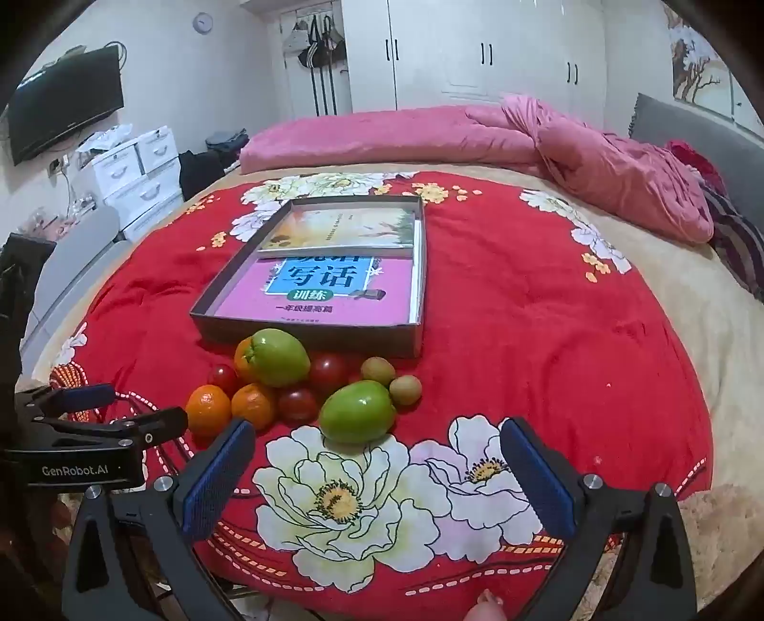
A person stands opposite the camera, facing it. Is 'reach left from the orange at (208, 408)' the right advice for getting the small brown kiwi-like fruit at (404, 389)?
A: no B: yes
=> B
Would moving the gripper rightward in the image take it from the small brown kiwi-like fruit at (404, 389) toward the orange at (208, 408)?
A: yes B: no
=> B
